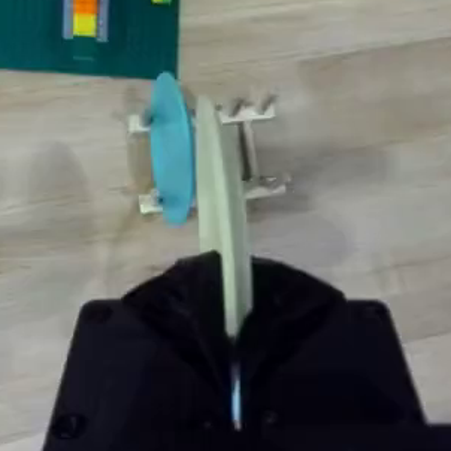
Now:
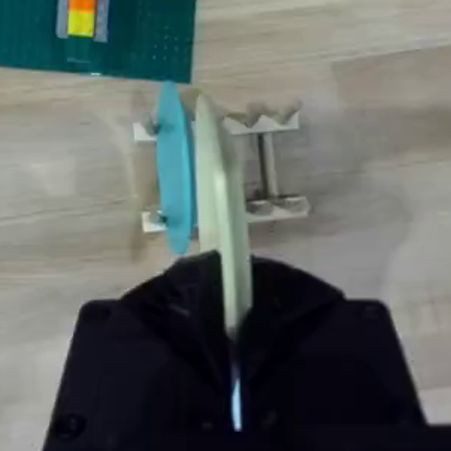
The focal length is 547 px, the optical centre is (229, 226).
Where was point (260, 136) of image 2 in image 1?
[241, 124]
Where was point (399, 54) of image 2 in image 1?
[356, 53]
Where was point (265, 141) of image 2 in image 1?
[245, 128]
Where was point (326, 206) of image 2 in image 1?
[300, 185]
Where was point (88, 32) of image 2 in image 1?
[92, 32]
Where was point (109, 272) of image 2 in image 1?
[109, 252]
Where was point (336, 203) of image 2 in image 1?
[310, 183]
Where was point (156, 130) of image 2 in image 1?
[149, 121]
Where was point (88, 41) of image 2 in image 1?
[92, 40]
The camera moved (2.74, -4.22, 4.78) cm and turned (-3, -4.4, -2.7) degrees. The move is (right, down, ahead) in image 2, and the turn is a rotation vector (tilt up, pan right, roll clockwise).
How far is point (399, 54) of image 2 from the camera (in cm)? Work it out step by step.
Match in image 1: (356, 53)
Lens distortion: small
Corrected for the turn = (356, 53) rotated by (3, 4.4, 2.7) degrees = (413, 24)
Shift in y = 24 - 54 = -30 px
Pixels from centre = 24 - 226 = -202 px
Depth = (focal length * move down - pixels from centre * move ahead) / shift = (547 * (-4.22) - (-202) * 4.78) / (-30) = (-2308.34 - (-965.56)) / (-30) = -1342.78 / (-30) = 44.8 cm
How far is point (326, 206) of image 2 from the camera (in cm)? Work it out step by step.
Match in image 1: (300, 185)
Lens distortion: small
Corrected for the turn = (300, 185) rotated by (3, 4.4, 2.7) degrees = (346, 160)
Shift in y = 160 - 206 = -46 px
Pixels from centre = 160 - 226 = -66 px
Depth = (focal length * move down - pixels from centre * move ahead) / shift = (547 * (-4.22) - (-66) * 4.78) / (-46) = (-2308.34 - (-315.48)) / (-46) = -1992.86 / (-46) = 43.3 cm
